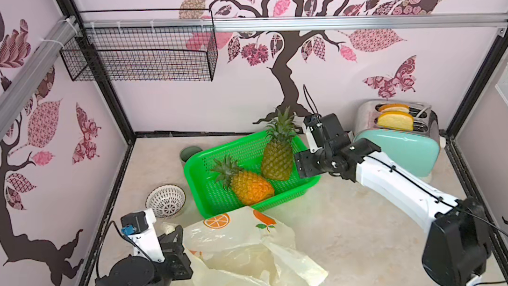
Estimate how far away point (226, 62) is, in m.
1.066
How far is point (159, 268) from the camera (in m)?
0.553
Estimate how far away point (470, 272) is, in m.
0.545
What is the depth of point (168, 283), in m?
0.575
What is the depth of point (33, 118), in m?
0.791
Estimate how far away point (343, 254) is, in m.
0.934
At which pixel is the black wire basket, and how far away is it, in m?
(116, 55), 1.226 m
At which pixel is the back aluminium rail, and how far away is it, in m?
(211, 23), 0.920 m
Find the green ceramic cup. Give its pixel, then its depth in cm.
(186, 151), 108.9 cm
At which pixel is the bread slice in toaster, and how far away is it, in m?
(403, 121), 0.988 m
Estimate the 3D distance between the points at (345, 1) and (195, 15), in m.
0.414
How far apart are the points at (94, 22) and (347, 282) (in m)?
0.979
